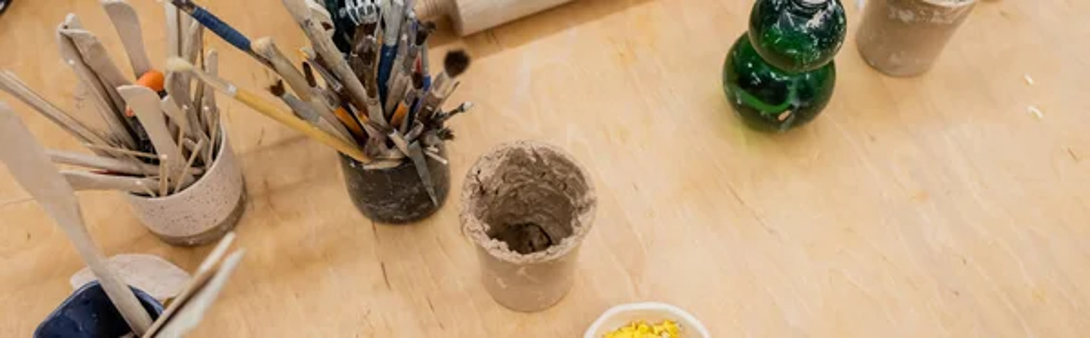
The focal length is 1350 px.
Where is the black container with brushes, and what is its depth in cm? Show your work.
Pixel: (406, 175)
Edges: (376, 220), (467, 57)
Size in the image = sqrt((467 - 376)^2 + (220 - 57)^2) = 187 px
Actual size ≈ 13.1 cm
Depth = focal length * actual size / size in the image = 1350 * 13.1 / 187 = 94.6 cm
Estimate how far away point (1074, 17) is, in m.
1.106
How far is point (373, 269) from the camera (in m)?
0.962
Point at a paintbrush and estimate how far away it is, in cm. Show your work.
Pixel: (269, 109)
Edges: (168, 60), (369, 160)
Size in the image = sqrt((369 - 168)^2 + (160 - 60)^2) = 225 px
Actual size ≈ 13.7 cm
Depth = focal length * actual size / size in the image = 1350 * 13.7 / 225 = 82.2 cm
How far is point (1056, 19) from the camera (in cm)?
110.5
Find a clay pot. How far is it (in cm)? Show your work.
Pixel: (527, 222)
Edges: (527, 142), (527, 311)
Size in the image = 311 - 142 = 169 px
Actual size ≈ 11.4 cm
Depth = focal length * actual size / size in the image = 1350 * 11.4 / 169 = 91.1 cm
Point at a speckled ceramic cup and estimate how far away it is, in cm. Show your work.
Pixel: (198, 204)
Edges: (151, 231), (240, 178)
Size in the image = sqrt((240 - 151)^2 + (231 - 178)^2) = 104 px
Actual size ≈ 7.1 cm
Depth = focal length * actual size / size in the image = 1350 * 7.1 / 104 = 92.2 cm
